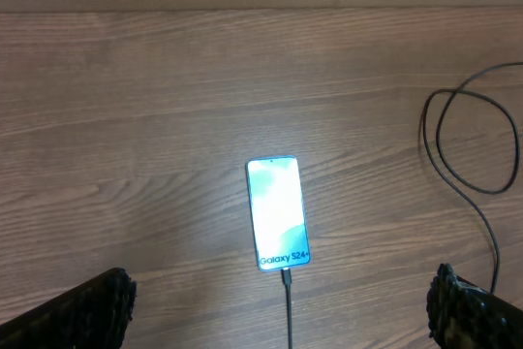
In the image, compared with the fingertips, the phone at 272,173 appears higher.
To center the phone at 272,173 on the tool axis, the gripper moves 0.8 inches left and 5.0 inches down.
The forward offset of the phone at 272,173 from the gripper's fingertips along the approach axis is 13.6 inches.
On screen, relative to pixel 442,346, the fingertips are higher.
